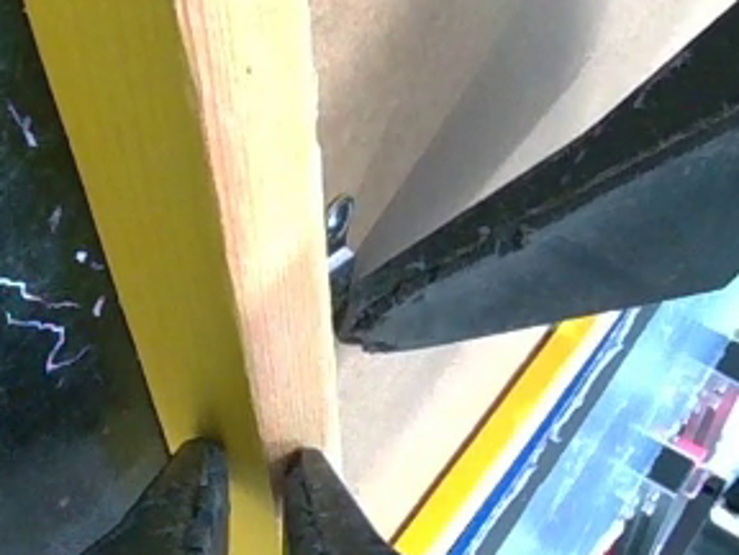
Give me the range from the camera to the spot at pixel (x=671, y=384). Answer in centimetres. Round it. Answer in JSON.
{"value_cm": 68}
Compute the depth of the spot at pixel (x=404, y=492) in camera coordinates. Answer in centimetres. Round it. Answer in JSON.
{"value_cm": 24}
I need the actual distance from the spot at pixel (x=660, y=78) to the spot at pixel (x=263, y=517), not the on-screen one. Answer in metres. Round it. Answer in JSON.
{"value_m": 0.08}
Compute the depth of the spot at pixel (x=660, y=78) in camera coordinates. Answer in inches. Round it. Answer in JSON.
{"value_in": 6}
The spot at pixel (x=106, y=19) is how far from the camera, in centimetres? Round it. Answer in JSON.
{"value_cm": 9}
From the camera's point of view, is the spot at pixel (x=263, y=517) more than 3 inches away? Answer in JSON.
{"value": true}
